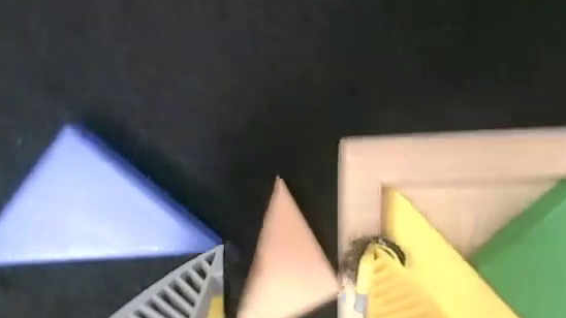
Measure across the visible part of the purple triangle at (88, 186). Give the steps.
True span ≈ 3.2 cm
Endpoints: (86, 132), (93, 259)
Span in the image = sqrt((93 - 86)^2 + (259 - 132)^2) = 127 px
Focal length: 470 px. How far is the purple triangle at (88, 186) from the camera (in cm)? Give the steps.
Depth = focal length * true span / span in the image = 470 * 3.2 / 127 = 11.8 cm
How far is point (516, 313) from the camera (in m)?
0.128
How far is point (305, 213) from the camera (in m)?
0.120
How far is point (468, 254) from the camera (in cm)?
12.7
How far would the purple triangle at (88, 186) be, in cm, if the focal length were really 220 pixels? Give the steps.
Depth = focal length * true span / span in the image = 220 * 3.2 / 127 = 5.5 cm
